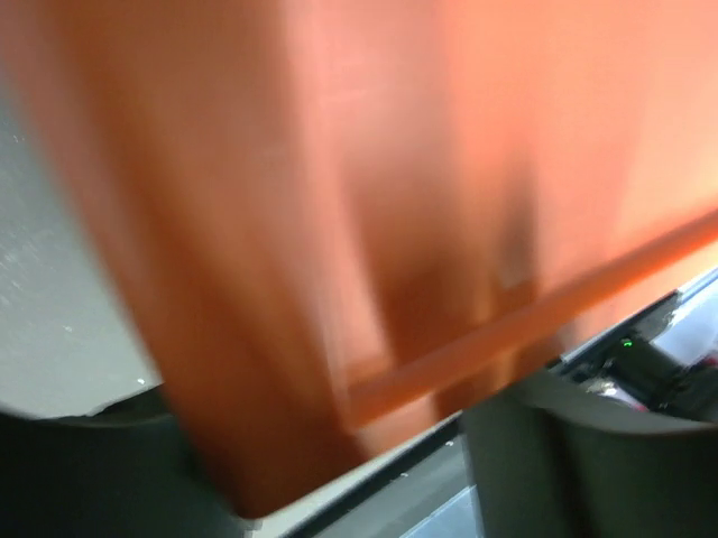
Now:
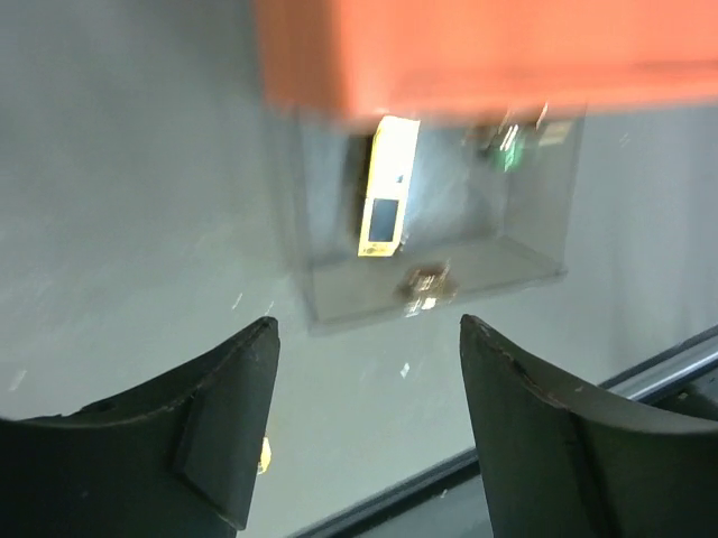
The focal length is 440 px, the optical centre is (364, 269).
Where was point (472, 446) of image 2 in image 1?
[429, 432]
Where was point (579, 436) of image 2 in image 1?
on the gripper
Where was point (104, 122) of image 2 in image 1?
out of view
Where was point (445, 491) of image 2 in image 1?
[404, 473]
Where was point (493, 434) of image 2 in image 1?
on the gripper
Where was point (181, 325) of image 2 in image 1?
hidden
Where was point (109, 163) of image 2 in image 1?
out of view
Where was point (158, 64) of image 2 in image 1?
out of view
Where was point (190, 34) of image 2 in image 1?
out of view
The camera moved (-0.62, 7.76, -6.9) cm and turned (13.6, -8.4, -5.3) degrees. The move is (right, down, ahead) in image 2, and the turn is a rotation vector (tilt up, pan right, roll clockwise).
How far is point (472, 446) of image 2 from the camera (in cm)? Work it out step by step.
Match in image 1: (429, 432)
Lens distortion: small
Without the rotation = (429, 432) rotated by (-13.6, 8.4, 5.3) degrees = (487, 583)
Disparity in y = 583 - 446 = 137 px
Pixels from centre = 583 - 269 = 314 px
Depth = (focal length * move down - pixels from centre * move ahead) / disparity = (440 * 7.76 - 314 * (-6.9)) / 137 = (3414.4 - (-2166.6)) / 137 = 5581 / 137 = 40.7 cm
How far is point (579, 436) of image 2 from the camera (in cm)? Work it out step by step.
Match in image 1: it moves with the camera, so can't triangulate
Depth by eye ≈ 6.0 cm
